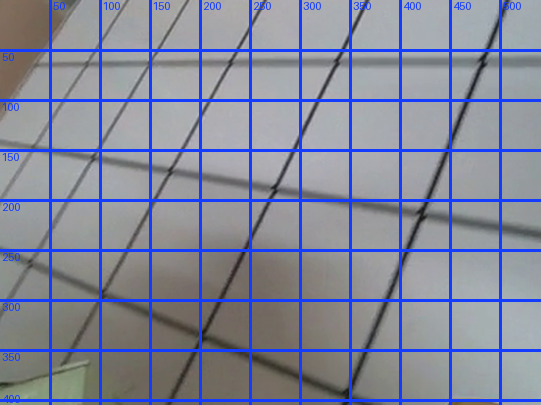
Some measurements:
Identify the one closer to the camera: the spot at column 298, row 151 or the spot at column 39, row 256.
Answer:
I'd say the spot at column 298, row 151.
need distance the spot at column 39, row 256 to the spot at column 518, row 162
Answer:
About 35.6 centimetres, straight-line.
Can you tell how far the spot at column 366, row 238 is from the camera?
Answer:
Maybe 33.2 centimetres.
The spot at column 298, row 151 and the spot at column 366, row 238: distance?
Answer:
About 8.6 centimetres, straight-line.
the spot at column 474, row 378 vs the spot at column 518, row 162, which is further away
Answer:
The spot at column 518, row 162 lies farther out.
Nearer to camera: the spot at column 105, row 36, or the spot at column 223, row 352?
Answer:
The spot at column 223, row 352, by the look of it.
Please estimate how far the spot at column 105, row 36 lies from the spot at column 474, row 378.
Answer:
Estimated: 49.6 centimetres.
